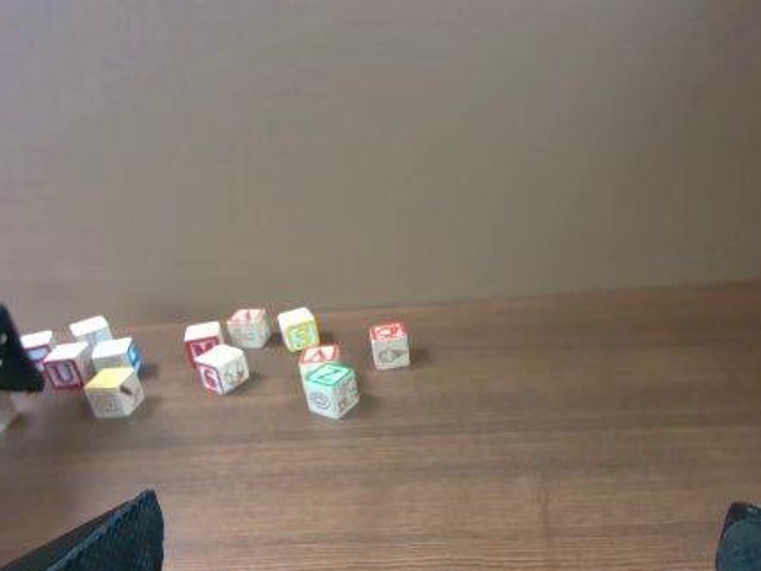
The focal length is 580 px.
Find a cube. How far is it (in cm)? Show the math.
Location: (116, 394)
Edge pixels: (111, 369), (118, 417)
Apparent size = √((118 − 111)² + (417 − 369)²) = 49 px
Actual size ≈ 4.0 cm
Depth = focal length × actual size ÷ apparent size = 580 × 4.0 ÷ 49 = 47.3 cm
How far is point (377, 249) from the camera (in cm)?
61.5
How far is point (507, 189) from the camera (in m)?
0.58
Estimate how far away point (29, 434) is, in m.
0.46
